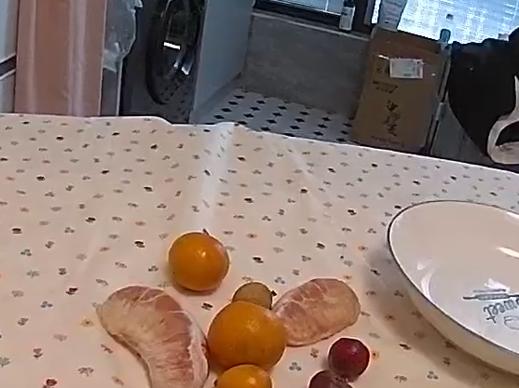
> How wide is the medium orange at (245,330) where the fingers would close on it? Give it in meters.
0.042
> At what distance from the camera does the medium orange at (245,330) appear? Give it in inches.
14.6
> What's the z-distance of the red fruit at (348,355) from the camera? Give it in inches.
15.2
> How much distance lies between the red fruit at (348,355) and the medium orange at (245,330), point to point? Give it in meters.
0.065
